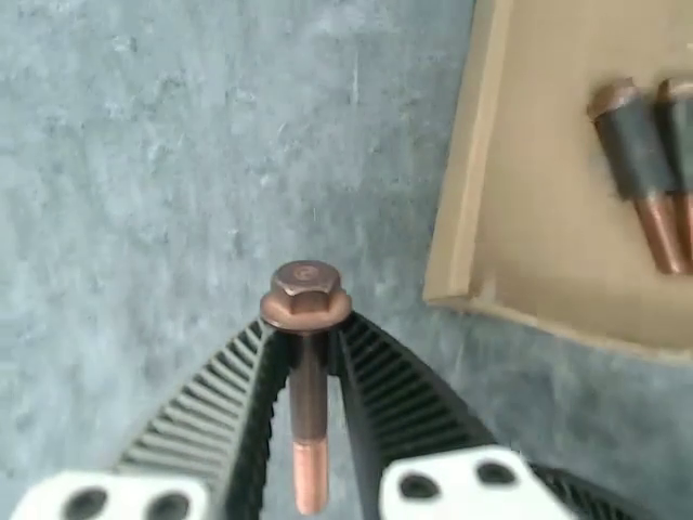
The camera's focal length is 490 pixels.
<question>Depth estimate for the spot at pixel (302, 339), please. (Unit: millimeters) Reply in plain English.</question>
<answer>Along the camera's viewing axis, the spot at pixel (302, 339) is 110 millimeters out.</answer>
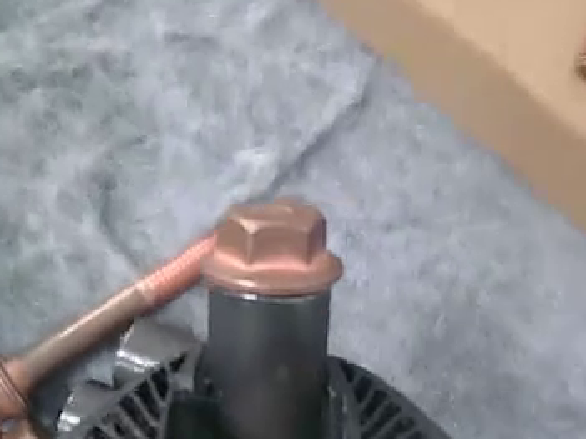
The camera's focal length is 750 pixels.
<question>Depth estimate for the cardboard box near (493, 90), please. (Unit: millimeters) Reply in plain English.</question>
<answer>Along the camera's viewing axis, the cardboard box near (493, 90) is 181 millimeters out.</answer>
